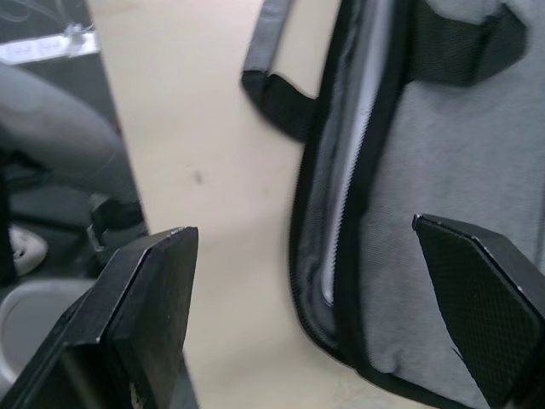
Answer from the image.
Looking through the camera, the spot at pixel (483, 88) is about 15 cm away.
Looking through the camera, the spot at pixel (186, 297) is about 9 cm away.
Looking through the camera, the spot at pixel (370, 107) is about 16 cm away.
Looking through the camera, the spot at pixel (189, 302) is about 9 cm away.
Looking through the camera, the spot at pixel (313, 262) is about 16 cm away.
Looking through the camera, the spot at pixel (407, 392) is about 15 cm away.
